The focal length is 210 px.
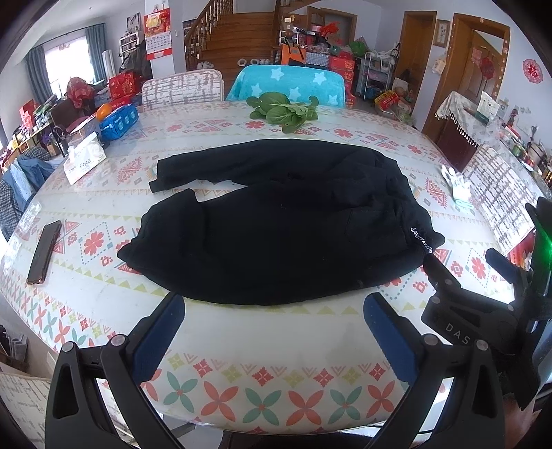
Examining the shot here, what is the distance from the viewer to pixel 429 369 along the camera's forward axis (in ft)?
0.152

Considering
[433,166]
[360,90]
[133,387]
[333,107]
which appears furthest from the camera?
[360,90]

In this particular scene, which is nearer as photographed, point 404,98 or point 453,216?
point 453,216

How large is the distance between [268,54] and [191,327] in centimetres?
359.0

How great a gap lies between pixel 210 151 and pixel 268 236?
24.5 cm

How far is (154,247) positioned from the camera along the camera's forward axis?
0.887 ft

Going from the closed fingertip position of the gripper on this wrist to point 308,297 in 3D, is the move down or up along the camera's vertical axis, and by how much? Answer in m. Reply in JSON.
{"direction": "down", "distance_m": 0.047}

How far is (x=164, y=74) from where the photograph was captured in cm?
185.1

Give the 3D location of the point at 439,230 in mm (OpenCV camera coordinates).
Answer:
(331, -3, 333)

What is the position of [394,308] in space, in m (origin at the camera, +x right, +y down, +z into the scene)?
(0.165, 0.105, 0.245)

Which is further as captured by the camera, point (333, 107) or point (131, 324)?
point (333, 107)

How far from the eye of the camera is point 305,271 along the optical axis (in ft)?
0.898

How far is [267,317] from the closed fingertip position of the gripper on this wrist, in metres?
0.130

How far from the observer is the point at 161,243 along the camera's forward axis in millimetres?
276

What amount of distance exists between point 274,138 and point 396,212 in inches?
12.26

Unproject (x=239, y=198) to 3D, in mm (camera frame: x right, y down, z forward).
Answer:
(-58, -56, 353)

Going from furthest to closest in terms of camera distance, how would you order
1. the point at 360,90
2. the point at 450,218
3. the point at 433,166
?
the point at 360,90 > the point at 433,166 > the point at 450,218

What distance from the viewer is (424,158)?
1.666ft

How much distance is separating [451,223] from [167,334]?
1.692 feet

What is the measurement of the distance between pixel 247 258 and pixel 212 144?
33.5cm

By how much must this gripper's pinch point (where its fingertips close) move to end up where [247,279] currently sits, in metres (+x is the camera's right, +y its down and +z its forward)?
(-0.035, 0.026, 0.135)

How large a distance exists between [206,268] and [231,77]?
3.565 metres

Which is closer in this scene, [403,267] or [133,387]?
[133,387]

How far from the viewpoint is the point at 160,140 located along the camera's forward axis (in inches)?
19.72

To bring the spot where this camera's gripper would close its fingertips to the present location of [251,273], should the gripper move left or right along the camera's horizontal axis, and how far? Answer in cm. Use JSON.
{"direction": "left", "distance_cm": 3.0}

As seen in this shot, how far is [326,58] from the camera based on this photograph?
2020mm

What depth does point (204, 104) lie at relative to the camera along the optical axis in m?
0.681
